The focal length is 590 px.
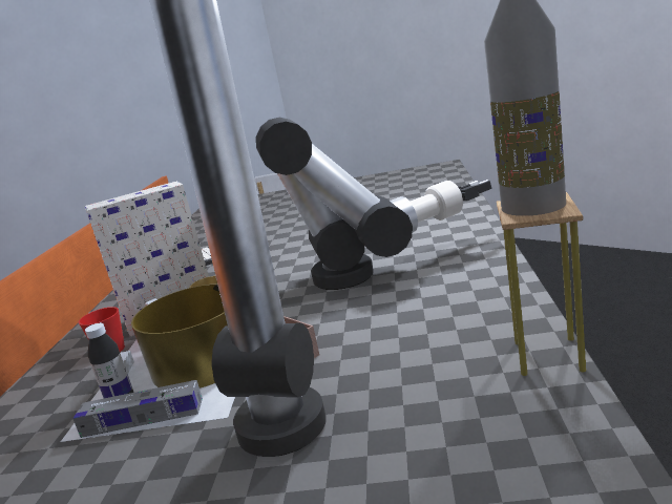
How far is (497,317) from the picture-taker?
104.9cm

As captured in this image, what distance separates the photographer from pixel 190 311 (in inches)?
46.16

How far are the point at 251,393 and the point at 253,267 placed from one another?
178mm

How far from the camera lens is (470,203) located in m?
1.731

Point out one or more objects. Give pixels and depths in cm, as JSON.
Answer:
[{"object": "bottle", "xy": [107, 362], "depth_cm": 98.6}, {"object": "box", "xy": [147, 246], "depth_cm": 125.8}, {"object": "pot", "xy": [184, 345], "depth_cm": 98.5}]

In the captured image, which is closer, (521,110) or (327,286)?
(521,110)

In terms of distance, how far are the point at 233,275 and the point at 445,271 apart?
656mm

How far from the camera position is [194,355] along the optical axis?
994 millimetres

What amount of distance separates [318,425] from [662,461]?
1572 millimetres

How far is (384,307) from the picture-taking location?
1179 mm

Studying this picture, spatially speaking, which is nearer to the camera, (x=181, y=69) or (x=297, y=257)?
(x=181, y=69)

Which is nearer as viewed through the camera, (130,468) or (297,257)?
(130,468)

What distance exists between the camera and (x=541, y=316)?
102.3 cm

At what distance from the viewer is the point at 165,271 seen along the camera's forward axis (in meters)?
1.286

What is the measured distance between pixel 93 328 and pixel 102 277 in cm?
88.1

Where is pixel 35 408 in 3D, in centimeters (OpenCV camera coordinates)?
(-54.3, 28.3, 106.0)

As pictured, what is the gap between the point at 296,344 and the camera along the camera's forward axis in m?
0.797

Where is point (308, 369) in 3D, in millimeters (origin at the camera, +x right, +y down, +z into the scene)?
(-39, 165, 828)
